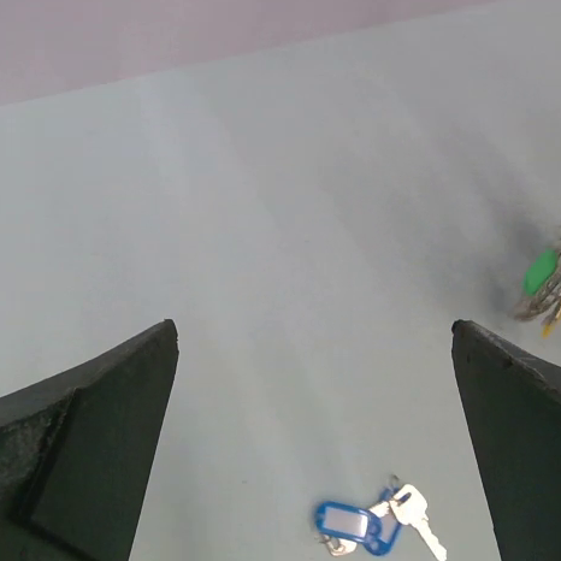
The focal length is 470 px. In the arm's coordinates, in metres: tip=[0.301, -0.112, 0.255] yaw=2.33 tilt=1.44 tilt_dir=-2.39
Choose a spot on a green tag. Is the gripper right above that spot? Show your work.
Green tag: at (543, 269)
Going straight down, the gripper lands at: (301, 467)
Error right in the picture ≈ 0.195 m
Error up in the picture ≈ 0.142 m
Picture right, in the arm's axes = (cos(yaw), sin(yaw)) = (cos(2.33), sin(2.33)) = (-0.688, 0.725)
Picture up, in the arm's axes = (-sin(yaw), cos(yaw)) = (-0.725, -0.688)
Move = error right * picture right + error up * picture up = 0.195 * (-0.688, 0.725) + 0.142 * (-0.725, -0.688) = (-0.237, 0.044) m
Target = tip + move = (0.301, -0.112) + (-0.237, 0.044) = (0.064, -0.068) m
Length of the move = sqrt((-0.237)^2 + 0.044^2) = 0.241 m
Lined up (within 0.02 m)? 0.241 >= 0.02, so no
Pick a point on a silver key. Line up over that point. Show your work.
Silver key: at (408, 503)
Going straight down, the gripper lands at: (301, 467)
Error right in the picture ≈ 0.079 m
Error up in the picture ≈ -0.026 m
Picture right, in the arm's axes = (cos(yaw), sin(yaw)) = (cos(2.33), sin(2.33)) = (-0.688, 0.725)
Picture up, in the arm's axes = (-sin(yaw), cos(yaw)) = (-0.725, -0.688)
Move = error right * picture right + error up * picture up = 0.079 * (-0.688, 0.725) + (-0.026) * (-0.725, -0.688) = (-0.036, 0.075) m
Target = tip + move = (0.301, -0.112) + (-0.036, 0.075) = (0.265, -0.037) m
Length of the move = sqrt((-0.036)^2 + 0.075^2) = 0.083 m
Lined up to begin with (within 0.02 m)? 0.083 >= 0.02, so no
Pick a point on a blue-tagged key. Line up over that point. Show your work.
Blue-tagged key: at (336, 519)
Going straight down, the gripper lands at: (301, 467)
Error right in the picture ≈ 0.026 m
Error up in the picture ≈ -0.037 m
Picture right, in the arm's axes = (cos(yaw), sin(yaw)) = (cos(2.33), sin(2.33)) = (-0.688, 0.725)
Picture up, in the arm's axes = (-sin(yaw), cos(yaw)) = (-0.725, -0.688)
Move = error right * picture right + error up * picture up = 0.026 * (-0.688, 0.725) + (-0.037) * (-0.725, -0.688) = (0.009, 0.044) m
Target = tip + move = (0.301, -0.112) + (0.009, 0.044) = (0.310, -0.068) m
Length of the move = sqrt(0.009^2 + 0.044^2) = 0.045 m
Lined up to begin with (within 0.02 m)? 0.045 >= 0.02, so no
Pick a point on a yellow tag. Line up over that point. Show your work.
Yellow tag: at (550, 320)
Going straight down, the gripper lands at: (301, 467)
Error right in the picture ≈ 0.224 m
Error up in the picture ≈ 0.125 m
Picture right, in the arm's axes = (cos(yaw), sin(yaw)) = (cos(2.33), sin(2.33)) = (-0.688, 0.725)
Picture up, in the arm's axes = (-sin(yaw), cos(yaw)) = (-0.725, -0.688)
Move = error right * picture right + error up * picture up = 0.224 * (-0.688, 0.725) + 0.125 * (-0.725, -0.688) = (-0.245, 0.076) m
Target = tip + move = (0.301, -0.112) + (-0.245, 0.076) = (0.056, -0.036) m
Length of the move = sqrt((-0.245)^2 + 0.076^2) = 0.257 m
Lined up to begin with (within 0.02 m)? 0.257 >= 0.02, so no
